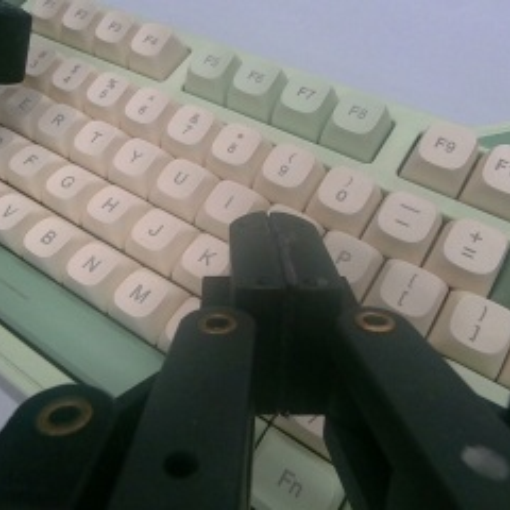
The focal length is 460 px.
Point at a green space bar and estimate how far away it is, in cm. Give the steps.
Location: (83, 343)
Edges: (5, 321), (39, 273)
Span in the image = √((39 − 5)² + (321 − 273)²) = 59 px
True span ≈ 1.7 cm
Distance from the camera = focal length × true span / span in the image = 460 × 1.7 / 59 = 13.3 cm
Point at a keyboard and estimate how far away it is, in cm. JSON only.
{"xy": [37, 198], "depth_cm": 15.7}
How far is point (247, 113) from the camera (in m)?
0.162
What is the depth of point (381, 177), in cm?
14.3
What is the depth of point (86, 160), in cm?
16.0
